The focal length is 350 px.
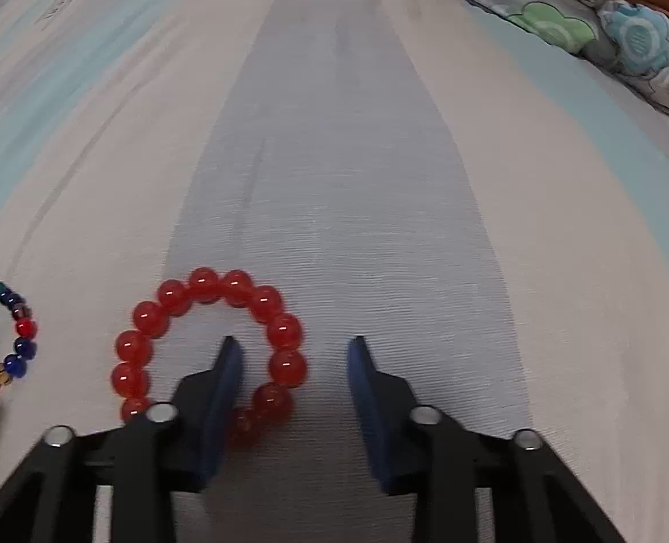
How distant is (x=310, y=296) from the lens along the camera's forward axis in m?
0.138

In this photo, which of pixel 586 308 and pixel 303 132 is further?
pixel 303 132

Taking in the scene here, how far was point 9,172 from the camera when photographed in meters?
0.172

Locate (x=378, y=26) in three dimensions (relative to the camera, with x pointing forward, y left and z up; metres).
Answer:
(0.312, -0.054, 0.262)

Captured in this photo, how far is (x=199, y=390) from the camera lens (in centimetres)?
8.5

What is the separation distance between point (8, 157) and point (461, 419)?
34.4 cm

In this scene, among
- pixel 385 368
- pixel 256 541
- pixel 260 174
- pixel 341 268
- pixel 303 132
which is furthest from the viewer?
pixel 303 132

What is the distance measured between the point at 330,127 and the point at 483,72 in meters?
0.189

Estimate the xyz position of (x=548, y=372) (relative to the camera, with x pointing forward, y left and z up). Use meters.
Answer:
(0.125, -0.091, -0.042)

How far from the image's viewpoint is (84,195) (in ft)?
0.525

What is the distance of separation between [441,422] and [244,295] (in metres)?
0.085

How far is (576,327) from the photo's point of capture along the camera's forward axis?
136mm

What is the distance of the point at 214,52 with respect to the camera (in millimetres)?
261

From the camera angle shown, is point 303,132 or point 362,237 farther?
point 303,132

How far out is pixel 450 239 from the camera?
15.7 cm

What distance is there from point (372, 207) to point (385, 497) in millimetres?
123

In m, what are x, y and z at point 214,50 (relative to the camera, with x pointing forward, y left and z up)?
(0.264, 0.105, 0.202)

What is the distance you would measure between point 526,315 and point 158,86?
290mm

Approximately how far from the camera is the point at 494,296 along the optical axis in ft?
0.468

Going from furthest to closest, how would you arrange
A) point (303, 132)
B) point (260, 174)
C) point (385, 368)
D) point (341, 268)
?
point (303, 132)
point (260, 174)
point (341, 268)
point (385, 368)

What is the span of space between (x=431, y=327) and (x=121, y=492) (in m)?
0.117

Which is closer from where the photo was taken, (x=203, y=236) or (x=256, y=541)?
(x=256, y=541)

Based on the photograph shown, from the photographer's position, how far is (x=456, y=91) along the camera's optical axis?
0.240 m
